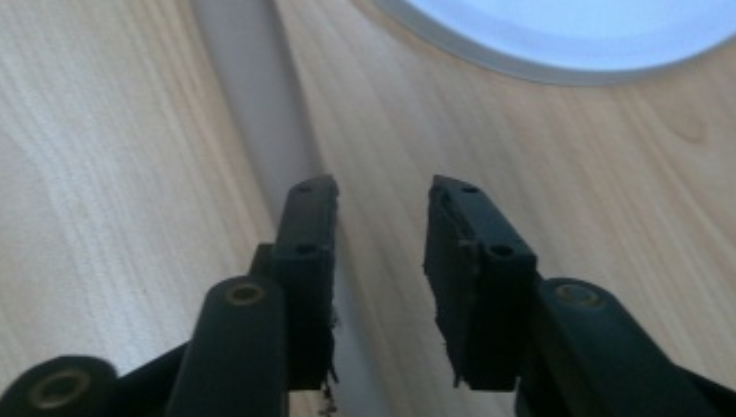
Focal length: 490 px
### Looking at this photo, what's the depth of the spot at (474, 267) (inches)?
about 3.0 in

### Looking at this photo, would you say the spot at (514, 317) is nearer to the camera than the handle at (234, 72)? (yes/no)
yes

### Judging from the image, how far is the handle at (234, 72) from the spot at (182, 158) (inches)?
about 1.3 in

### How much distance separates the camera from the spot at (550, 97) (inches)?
about 6.9 in

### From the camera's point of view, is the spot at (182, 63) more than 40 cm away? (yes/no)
no

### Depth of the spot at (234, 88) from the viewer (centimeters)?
about 15.2 cm

